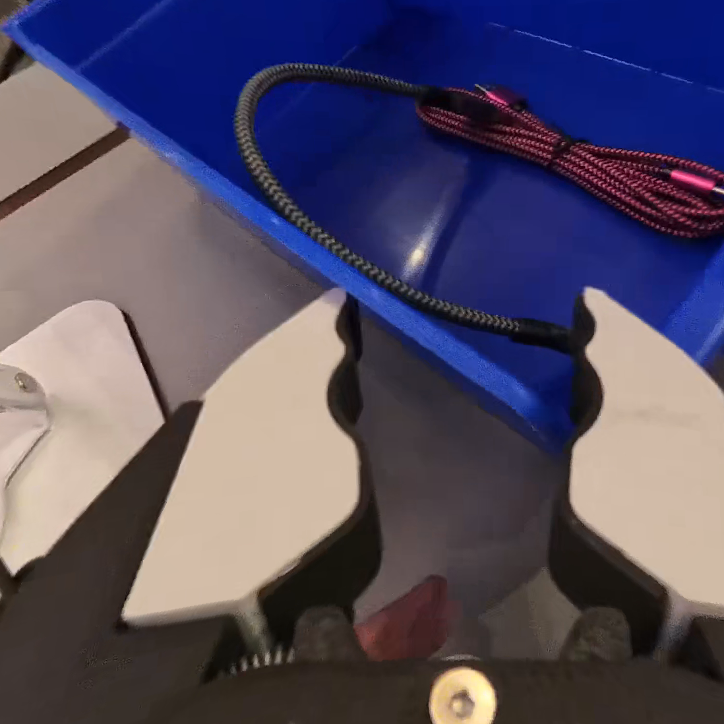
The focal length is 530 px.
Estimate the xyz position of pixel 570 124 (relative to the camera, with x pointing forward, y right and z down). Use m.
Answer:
(0.232, 0.101, -0.114)

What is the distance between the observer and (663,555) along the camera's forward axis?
0.061 m

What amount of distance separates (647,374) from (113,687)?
3.36 inches

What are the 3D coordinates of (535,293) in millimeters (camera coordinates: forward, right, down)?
(207, 73, -29)

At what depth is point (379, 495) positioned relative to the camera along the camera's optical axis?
201 millimetres

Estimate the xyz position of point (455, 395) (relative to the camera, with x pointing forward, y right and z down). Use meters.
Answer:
(0.206, 0.039, 0.012)

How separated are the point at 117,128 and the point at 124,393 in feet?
0.707

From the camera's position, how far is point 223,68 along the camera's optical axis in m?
0.278

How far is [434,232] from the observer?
0.786ft

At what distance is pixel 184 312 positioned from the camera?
0.932 ft

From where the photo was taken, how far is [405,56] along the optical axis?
0.990ft

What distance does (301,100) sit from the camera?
0.315m

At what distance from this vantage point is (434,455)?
19.9 cm

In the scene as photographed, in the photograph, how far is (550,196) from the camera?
0.733 ft
